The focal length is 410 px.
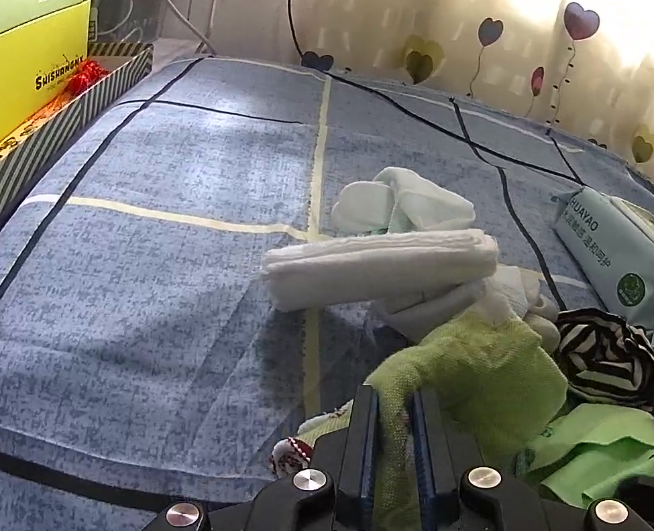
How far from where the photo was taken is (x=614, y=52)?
47.6 centimetres

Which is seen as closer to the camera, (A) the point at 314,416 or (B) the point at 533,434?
(B) the point at 533,434

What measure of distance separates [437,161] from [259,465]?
11.56 inches

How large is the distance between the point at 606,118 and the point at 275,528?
2.416 feet

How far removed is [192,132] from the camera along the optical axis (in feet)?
1.00

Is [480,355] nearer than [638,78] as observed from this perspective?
Yes

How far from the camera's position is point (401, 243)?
0.16m

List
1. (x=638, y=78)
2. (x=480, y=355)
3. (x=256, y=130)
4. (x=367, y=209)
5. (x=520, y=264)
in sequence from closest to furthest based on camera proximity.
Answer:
1. (x=480, y=355)
2. (x=367, y=209)
3. (x=520, y=264)
4. (x=256, y=130)
5. (x=638, y=78)

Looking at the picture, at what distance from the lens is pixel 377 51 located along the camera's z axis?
0.52m

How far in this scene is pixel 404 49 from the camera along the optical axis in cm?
52.0

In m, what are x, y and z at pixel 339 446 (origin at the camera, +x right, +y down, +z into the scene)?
(0.002, 0.043, 0.092)

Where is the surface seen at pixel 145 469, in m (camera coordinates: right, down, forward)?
(-0.069, 0.071, 0.126)

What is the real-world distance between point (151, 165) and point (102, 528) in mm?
224

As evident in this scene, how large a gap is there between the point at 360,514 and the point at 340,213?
189mm

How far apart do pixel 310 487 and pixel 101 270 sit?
0.16m

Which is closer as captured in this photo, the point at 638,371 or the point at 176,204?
the point at 638,371

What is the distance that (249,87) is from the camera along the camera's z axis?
41.1 centimetres

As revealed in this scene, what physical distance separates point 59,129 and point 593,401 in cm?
40.0

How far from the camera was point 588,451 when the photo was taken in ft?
0.39

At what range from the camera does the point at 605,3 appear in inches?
17.66

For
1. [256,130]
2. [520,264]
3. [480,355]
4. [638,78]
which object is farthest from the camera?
[638,78]

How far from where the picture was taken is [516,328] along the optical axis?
131 mm

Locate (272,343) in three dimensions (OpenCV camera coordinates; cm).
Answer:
(-2.5, 3.5, 18.2)
